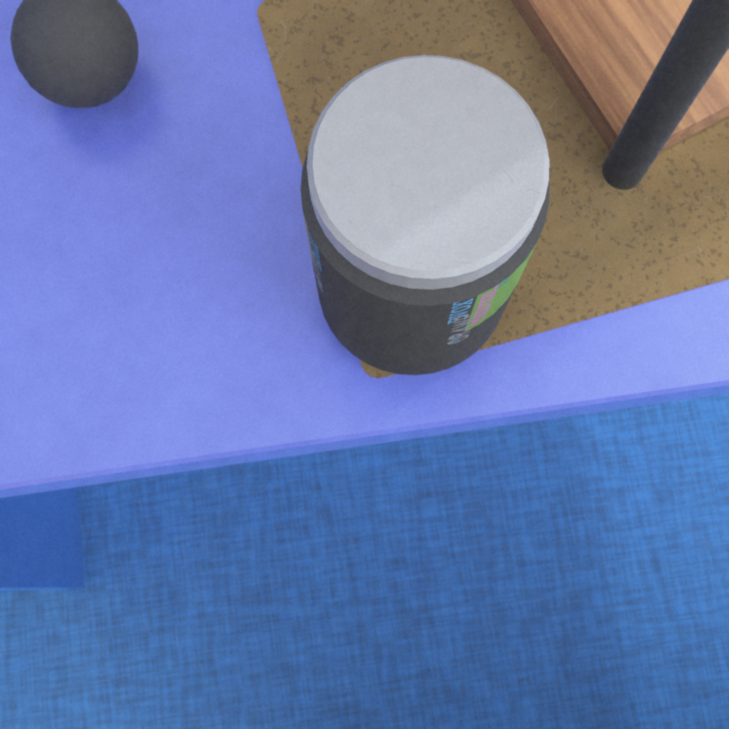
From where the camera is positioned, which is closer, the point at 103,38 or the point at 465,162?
the point at 465,162

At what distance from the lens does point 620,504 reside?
1316mm

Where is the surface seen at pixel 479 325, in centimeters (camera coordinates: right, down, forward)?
(4.5, -1.5, 36.2)

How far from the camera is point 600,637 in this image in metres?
1.274

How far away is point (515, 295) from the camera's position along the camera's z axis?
16.96 inches

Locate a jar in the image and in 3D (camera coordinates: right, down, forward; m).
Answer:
(422, 209), at (0.019, -0.050, 0.300)

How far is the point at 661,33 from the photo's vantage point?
0.445 m

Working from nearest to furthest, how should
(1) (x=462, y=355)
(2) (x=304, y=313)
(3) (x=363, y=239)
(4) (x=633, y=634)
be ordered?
(3) (x=363, y=239)
(1) (x=462, y=355)
(2) (x=304, y=313)
(4) (x=633, y=634)

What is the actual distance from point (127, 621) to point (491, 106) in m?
1.133

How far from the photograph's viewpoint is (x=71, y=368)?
16.74 inches

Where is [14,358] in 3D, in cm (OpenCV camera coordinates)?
(-16.1, -0.3, 42.7)

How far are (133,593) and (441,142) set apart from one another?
1.118 metres

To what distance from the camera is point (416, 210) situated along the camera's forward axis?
30.0 centimetres

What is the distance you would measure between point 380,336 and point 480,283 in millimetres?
62

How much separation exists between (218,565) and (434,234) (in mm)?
1078

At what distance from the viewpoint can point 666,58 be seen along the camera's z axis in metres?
0.348

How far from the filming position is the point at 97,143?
0.451 m

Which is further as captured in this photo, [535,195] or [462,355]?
[462,355]
